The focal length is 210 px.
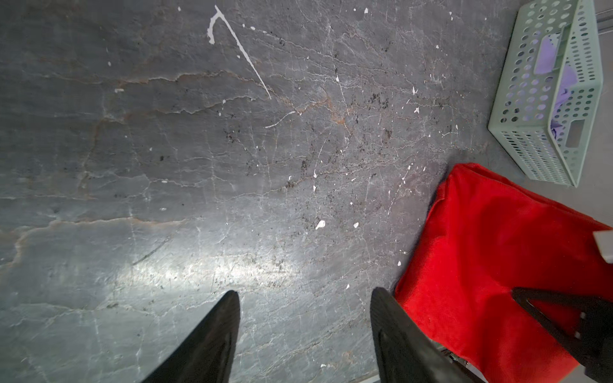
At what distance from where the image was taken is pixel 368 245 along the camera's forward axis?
27.1cm

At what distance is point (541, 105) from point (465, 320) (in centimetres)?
33.5

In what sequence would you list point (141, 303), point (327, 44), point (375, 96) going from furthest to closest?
point (375, 96), point (327, 44), point (141, 303)

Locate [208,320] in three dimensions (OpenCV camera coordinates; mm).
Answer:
(-34, 45, 75)

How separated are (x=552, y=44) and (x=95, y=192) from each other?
0.61 metres

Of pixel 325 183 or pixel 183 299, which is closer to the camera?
pixel 183 299

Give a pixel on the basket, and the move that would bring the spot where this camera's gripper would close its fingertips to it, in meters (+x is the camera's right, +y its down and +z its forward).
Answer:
(531, 99), offset (0.373, -0.180, 0.260)

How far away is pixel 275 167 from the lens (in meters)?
0.19

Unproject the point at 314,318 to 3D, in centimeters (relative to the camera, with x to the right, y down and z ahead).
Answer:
(0.9, 14.2, 23.9)

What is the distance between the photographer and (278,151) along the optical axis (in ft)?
0.64

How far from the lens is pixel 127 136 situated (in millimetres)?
139

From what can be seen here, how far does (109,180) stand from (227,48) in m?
0.12

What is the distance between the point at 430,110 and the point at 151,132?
1.083 feet

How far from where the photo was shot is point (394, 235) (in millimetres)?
296

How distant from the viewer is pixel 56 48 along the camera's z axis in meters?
0.12

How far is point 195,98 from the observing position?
0.16 m

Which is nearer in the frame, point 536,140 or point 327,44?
point 327,44

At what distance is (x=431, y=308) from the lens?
0.988 ft
